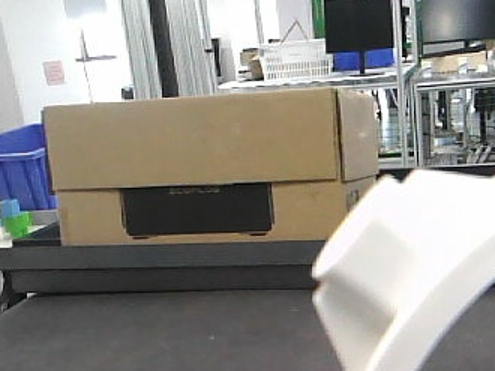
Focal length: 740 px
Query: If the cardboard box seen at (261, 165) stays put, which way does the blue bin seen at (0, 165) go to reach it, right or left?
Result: right
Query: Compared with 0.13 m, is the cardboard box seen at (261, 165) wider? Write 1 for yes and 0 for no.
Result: 1
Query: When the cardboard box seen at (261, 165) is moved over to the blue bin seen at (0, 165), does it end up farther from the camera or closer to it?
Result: farther
